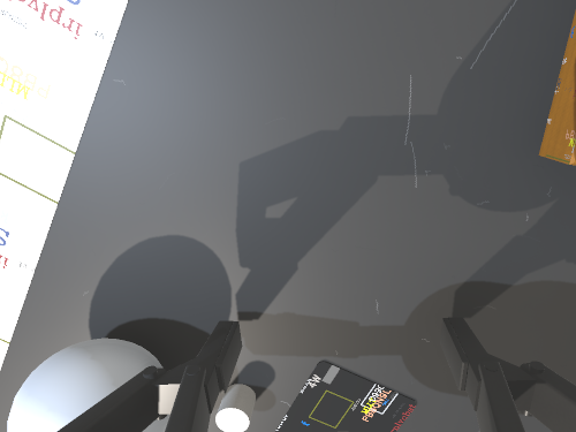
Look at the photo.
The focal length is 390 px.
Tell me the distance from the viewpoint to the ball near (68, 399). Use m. The z-distance from the camera to the ball near (68, 399) is 0.134 m.
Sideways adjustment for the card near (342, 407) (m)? Lining my fingers up with the card near (342, 407) takes a sideways move of 0.002 m right.
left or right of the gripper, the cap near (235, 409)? With the gripper as reference, the cap near (235, 409) sits to the left.
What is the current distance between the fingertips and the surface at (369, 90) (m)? The gap from the gripper tips to the surface at (369, 90) is around 0.097 m.
